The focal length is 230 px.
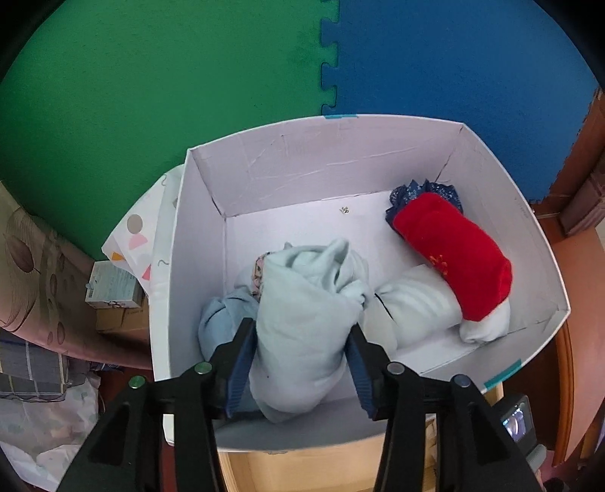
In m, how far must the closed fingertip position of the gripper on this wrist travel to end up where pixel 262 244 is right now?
0.141

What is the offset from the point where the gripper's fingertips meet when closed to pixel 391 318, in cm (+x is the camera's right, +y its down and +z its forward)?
(7.2, 1.0, 3.5)

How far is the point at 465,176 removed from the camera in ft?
0.695

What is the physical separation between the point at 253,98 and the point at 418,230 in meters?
0.293

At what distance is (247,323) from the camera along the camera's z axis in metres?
0.107

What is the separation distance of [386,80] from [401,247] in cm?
27.5

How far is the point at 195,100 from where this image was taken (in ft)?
0.853

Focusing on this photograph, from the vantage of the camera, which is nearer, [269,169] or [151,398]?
[151,398]

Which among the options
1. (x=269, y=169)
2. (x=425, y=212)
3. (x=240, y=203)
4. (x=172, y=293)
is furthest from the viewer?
(x=240, y=203)

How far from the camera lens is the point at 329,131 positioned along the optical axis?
193 millimetres

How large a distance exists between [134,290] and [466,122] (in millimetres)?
844

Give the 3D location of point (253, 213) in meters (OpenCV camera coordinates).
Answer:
(-0.056, -0.056, 0.272)

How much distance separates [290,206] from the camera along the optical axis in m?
0.274

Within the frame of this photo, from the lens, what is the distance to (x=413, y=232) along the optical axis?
195mm

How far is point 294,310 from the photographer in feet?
0.309

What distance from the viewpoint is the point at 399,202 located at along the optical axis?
0.807 ft

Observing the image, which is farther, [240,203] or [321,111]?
[321,111]

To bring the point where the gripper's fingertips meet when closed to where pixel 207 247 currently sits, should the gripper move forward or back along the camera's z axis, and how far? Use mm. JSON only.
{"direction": "forward", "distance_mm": 66}

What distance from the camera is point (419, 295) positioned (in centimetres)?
16.4

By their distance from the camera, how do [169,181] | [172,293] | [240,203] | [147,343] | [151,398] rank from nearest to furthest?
[151,398]
[172,293]
[240,203]
[169,181]
[147,343]

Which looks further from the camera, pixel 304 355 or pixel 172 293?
pixel 172 293

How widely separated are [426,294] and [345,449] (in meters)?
0.274

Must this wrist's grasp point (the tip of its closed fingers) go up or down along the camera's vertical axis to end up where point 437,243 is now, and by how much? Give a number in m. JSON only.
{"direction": "up", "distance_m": 0.049}

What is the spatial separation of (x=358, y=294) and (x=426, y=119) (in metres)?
0.210

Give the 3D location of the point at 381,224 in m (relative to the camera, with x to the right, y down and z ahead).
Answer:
(0.096, -0.041, 0.259)

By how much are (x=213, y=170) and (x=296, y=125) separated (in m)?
0.090

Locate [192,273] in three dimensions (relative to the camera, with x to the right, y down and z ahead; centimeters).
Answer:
(-7.6, 1.0, 15.3)
